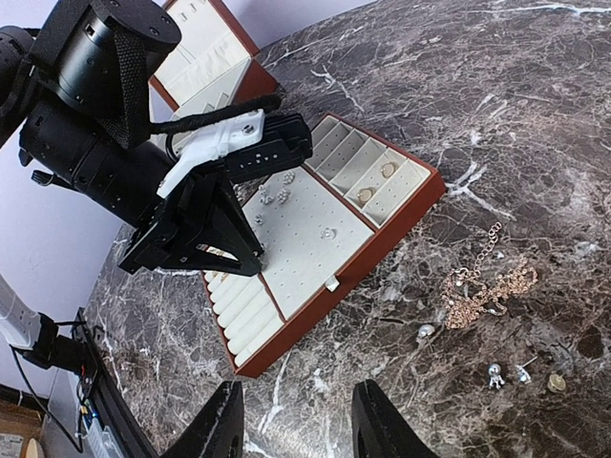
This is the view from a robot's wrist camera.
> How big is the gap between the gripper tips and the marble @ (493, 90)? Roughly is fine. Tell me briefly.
Looks like 27 cm.
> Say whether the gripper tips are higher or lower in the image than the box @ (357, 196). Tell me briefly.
In the image, the gripper tips appear lower than the box @ (357, 196).
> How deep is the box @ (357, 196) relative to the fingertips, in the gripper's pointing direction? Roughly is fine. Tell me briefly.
18 cm from the fingertips.
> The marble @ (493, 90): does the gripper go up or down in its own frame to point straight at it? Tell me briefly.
It's up in the gripper's frame.
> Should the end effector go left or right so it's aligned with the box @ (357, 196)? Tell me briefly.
From what I can see, right.
